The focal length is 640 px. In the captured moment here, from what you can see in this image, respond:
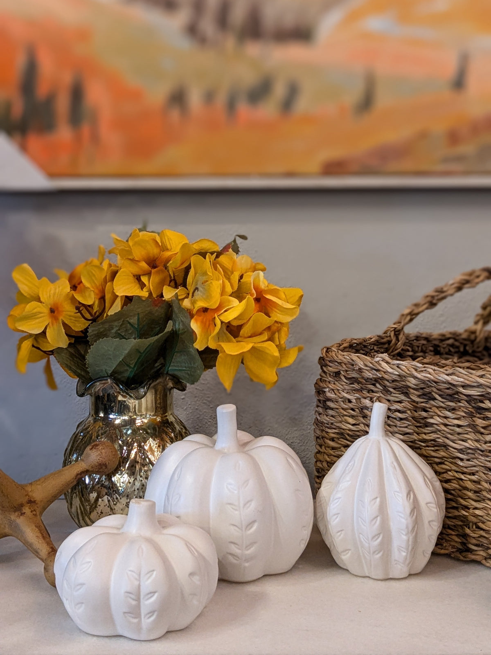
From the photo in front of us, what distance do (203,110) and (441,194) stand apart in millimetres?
394

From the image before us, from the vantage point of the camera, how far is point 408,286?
1.04 metres

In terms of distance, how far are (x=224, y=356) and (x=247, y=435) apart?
100mm

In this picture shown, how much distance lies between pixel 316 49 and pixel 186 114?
0.21 meters

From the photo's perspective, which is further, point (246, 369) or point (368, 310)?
point (368, 310)

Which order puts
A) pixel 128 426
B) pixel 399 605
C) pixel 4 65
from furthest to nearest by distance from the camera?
pixel 4 65 → pixel 128 426 → pixel 399 605

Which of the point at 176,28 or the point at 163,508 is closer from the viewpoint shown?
the point at 163,508

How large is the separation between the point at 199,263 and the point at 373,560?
0.37 metres

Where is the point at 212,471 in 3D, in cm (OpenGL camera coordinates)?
(-3, -15, -66)

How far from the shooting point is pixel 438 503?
678 millimetres

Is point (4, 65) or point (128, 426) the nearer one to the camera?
point (128, 426)

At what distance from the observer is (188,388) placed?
0.98 metres

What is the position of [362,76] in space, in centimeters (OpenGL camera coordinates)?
(17, 37, -96)

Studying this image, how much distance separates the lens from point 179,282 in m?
0.74

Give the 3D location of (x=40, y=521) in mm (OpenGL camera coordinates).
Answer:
(-221, -209, -692)

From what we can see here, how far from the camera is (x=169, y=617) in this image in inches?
22.0

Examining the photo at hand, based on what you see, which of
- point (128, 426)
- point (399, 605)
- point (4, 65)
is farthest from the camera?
point (4, 65)

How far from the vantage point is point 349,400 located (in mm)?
755

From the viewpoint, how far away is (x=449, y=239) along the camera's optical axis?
103 cm

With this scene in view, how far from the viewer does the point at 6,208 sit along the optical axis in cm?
97

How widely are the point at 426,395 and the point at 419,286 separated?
373 mm

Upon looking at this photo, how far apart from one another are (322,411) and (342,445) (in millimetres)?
48

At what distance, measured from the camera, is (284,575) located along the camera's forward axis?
70cm
